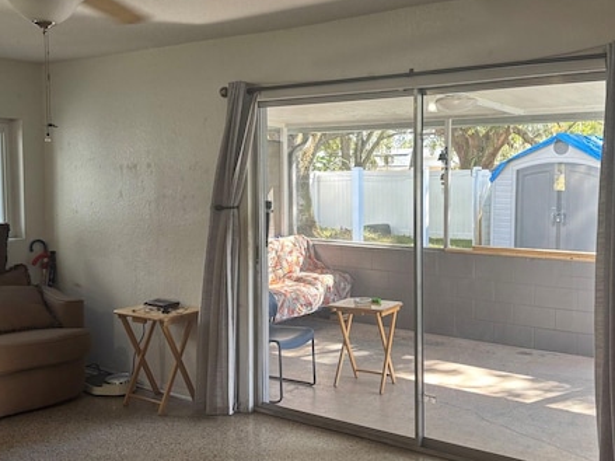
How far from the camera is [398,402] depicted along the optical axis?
12.9 ft

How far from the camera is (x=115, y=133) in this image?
4870 millimetres

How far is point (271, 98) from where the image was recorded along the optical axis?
4.02 m

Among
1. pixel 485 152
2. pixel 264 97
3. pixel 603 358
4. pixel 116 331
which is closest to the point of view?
pixel 603 358

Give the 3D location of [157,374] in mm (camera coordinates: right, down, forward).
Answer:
(-1041, 1005, 4770)

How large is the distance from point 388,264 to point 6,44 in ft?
9.54

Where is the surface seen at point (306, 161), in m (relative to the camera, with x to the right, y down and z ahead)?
(-0.01, -0.42, 4.08)

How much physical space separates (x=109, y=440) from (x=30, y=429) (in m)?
0.55

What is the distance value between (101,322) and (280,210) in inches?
72.7

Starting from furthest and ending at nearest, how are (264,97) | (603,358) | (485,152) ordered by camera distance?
(264,97) > (485,152) > (603,358)

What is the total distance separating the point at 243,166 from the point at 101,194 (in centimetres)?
145

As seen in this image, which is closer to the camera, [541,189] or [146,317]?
[541,189]

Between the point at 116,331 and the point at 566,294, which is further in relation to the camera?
the point at 116,331

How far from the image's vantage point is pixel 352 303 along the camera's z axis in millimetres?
3975

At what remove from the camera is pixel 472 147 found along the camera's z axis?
3387 millimetres

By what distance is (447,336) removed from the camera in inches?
141

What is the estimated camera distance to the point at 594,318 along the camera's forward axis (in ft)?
9.29

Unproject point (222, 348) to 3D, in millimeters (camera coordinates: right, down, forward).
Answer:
(-523, 725, 4181)

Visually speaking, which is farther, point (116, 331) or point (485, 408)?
point (116, 331)

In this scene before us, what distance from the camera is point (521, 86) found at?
3123mm

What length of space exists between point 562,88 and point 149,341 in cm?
298

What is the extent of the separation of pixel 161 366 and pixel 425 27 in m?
2.91

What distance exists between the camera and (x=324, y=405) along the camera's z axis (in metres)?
4.15
